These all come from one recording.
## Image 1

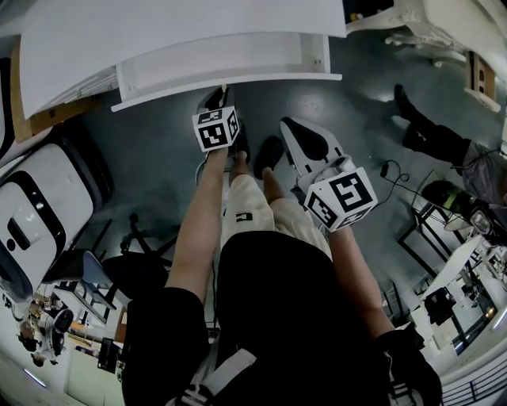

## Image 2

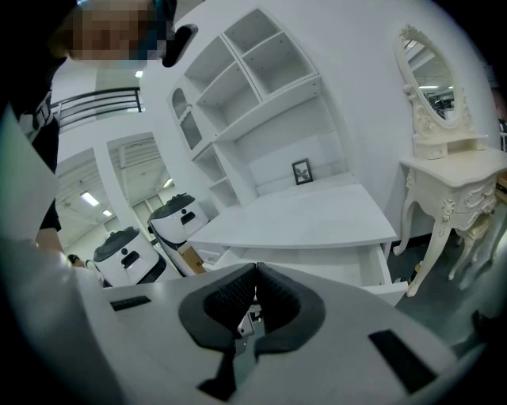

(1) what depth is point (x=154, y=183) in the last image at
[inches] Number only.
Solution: 155.1
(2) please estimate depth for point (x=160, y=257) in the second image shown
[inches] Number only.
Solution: 38.9
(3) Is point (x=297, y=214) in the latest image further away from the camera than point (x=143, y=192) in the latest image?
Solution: No.
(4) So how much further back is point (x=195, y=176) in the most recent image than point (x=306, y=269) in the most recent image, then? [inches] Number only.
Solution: 39.0
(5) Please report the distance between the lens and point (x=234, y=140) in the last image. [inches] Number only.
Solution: 36.0
